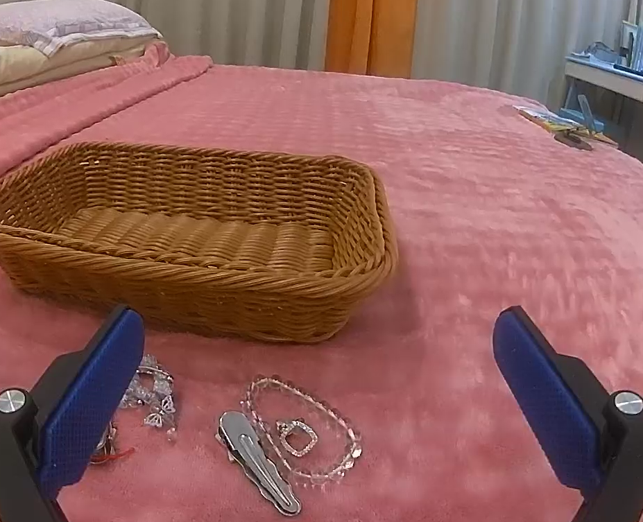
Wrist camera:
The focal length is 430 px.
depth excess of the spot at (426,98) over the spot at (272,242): 0.72 metres
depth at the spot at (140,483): 0.16 metres
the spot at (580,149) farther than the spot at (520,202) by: 0.30 metres
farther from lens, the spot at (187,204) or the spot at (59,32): the spot at (59,32)
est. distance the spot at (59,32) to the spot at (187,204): 0.79 metres
